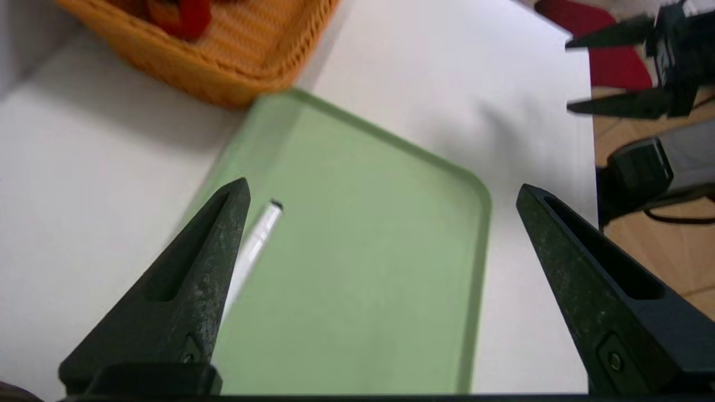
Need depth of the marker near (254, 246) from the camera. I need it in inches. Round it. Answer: 11
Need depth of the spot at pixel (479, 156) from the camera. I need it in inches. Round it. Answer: 17
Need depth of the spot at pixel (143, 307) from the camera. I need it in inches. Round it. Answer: 3
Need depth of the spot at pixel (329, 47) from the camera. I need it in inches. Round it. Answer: 16
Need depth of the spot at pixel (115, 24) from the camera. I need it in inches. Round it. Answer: 10
